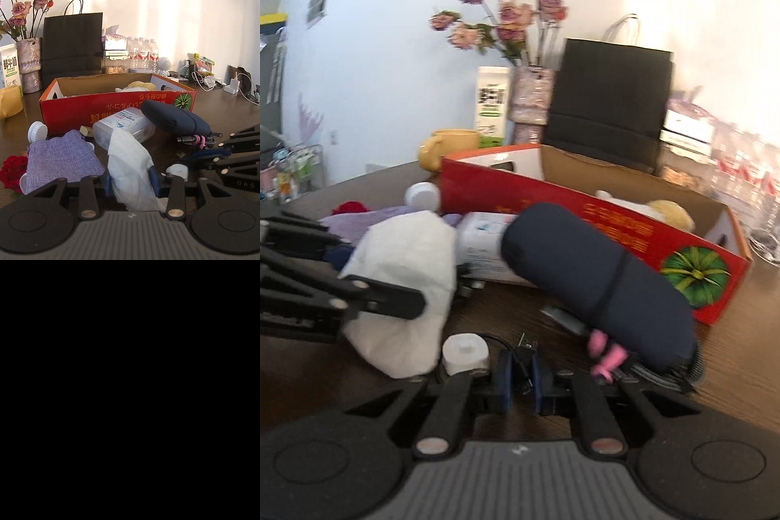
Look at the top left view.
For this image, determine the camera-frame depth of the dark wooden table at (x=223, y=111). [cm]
42.4
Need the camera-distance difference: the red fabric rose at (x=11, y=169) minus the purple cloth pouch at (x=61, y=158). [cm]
-5.7
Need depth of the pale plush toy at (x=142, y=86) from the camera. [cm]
37.2
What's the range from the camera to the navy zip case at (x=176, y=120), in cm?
18.6
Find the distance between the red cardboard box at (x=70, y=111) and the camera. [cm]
24.3
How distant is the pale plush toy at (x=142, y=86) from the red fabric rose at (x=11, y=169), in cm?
33.5
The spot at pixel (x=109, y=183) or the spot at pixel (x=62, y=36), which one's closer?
spot at pixel (x=109, y=183)
